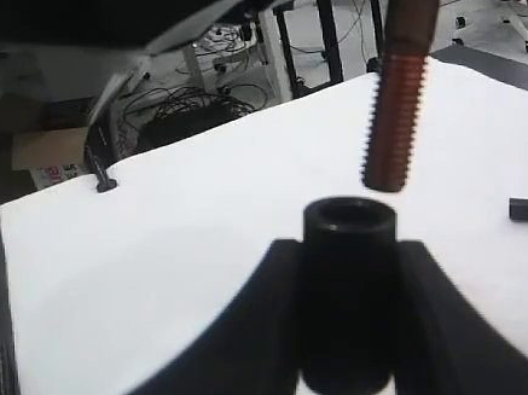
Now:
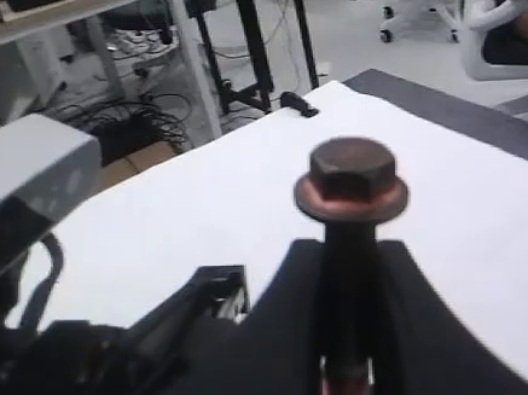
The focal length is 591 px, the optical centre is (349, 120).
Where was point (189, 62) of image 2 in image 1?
[269, 53]
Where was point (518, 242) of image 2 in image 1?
out of view
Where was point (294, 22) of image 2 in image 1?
[369, 26]
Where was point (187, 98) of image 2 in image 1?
[264, 90]
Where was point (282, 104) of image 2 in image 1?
[370, 70]
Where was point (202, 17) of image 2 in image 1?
[282, 16]
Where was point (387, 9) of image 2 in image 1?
[460, 19]
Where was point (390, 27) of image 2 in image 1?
[462, 36]
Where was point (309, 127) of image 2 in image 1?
hidden
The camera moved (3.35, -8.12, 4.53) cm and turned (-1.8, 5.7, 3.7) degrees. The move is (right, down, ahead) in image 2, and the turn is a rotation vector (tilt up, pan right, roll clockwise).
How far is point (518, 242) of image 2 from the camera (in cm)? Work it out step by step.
Same point in image 1: out of view, so can't triangulate
Depth ≈ 52.8 cm
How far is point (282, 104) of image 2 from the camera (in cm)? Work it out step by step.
Same point in image 1: (370, 70)
Lens distortion: small
Corrected for the turn = (370, 70) rotated by (1.8, -5.7, -3.7) degrees = (307, 52)
Disparity in y = 52 - 104 = -52 px
Pixels from centre = 52 - 120 = -68 px
Depth = (focal length × move down - pixels from centre × move ahead) / disparity = (591 × (-8.12) - (-68) × 4.53) / (-52) = (-4798.92 - (-308.04)) / (-52) = -4490.88 / (-52) = 86.4 cm
